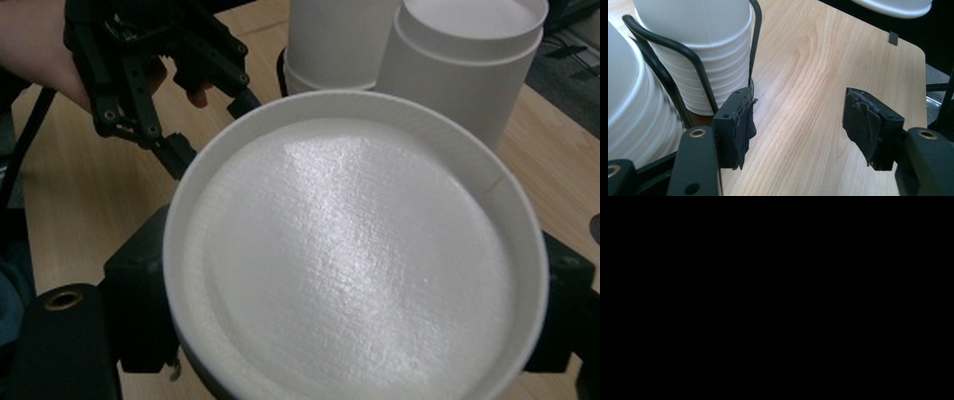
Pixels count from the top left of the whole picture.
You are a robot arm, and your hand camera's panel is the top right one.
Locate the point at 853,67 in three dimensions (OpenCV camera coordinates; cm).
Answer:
(13.7, -5.9, 33.6)

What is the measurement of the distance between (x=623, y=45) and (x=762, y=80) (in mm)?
199

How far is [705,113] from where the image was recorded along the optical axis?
21.1cm

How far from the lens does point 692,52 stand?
0.12 metres

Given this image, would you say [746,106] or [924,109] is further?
[924,109]

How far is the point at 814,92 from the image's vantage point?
28.5 cm

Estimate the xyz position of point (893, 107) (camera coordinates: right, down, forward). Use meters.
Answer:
(0.192, 0.016, 0.302)

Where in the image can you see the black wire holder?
(695, 66)

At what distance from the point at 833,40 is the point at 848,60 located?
58 mm

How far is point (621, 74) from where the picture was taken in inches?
3.06

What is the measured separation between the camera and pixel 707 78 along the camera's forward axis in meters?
0.15

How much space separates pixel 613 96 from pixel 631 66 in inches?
0.67

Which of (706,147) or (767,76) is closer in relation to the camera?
(706,147)

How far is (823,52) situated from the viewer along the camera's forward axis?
1.121 ft

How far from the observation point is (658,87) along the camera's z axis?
10.9 centimetres

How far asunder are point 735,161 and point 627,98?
57mm

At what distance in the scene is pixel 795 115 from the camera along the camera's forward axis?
10.10 inches

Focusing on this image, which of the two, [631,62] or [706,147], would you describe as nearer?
[706,147]
